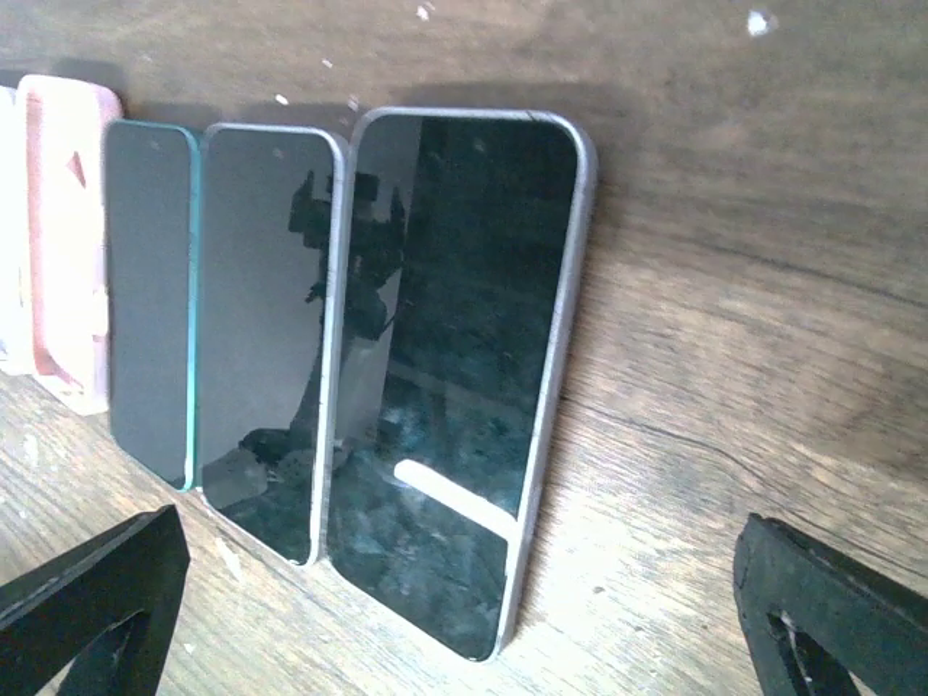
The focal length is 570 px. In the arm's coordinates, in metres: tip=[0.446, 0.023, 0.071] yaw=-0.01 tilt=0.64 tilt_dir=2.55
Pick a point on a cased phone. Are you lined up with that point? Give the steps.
Cased phone: at (271, 210)
Going straight down, the gripper lands at: (584, 468)
Error right in the image ≈ -0.102 m
Error up in the image ≈ 0.068 m
Image right, in the arm's axes = (cos(yaw), sin(yaw)) = (cos(-0.01), sin(-0.01)) = (1.000, -0.010)
Image up, in the arm's axes = (-sin(yaw), cos(yaw)) = (0.010, 1.000)
Move = error right × image right + error up × image up = -0.102 × (1.000, -0.010) + 0.068 × (0.010, 1.000) = (-0.101, 0.069) m
New position = tip + move = (0.446, 0.023) + (-0.101, 0.069) = (0.345, 0.092) m
Length of the move = √((-0.101)² + 0.069²) = 0.122 m
Lined up (within 0.02 m)? 0.122 ≥ 0.02, so no
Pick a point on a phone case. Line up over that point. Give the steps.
Phone case: at (65, 112)
Going straight down, the gripper lands at: (584, 468)
Error right in the image ≈ -0.251 m
Error up in the image ≈ 0.125 m
Image right, in the arm's axes = (cos(yaw), sin(yaw)) = (cos(-0.01), sin(-0.01)) = (1.000, -0.010)
Image up, in the arm's axes = (-sin(yaw), cos(yaw)) = (0.010, 1.000)
Move = error right × image right + error up × image up = -0.251 × (1.000, -0.010) + 0.125 × (0.010, 1.000) = (-0.250, 0.128) m
New position = tip + move = (0.446, 0.023) + (-0.250, 0.128) = (0.196, 0.151) m
Length of the move = √((-0.250)² + 0.128²) = 0.281 m
Lined up before moving (within 0.02 m)? 0.281 ≥ 0.02, so no
